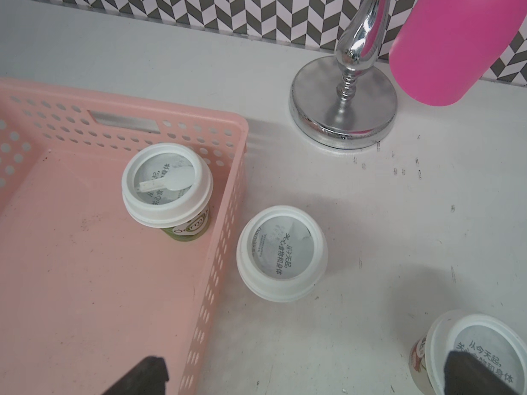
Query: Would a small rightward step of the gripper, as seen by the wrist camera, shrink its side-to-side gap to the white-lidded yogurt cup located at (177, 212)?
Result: no
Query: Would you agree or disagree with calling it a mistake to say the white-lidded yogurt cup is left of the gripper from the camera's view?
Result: disagree
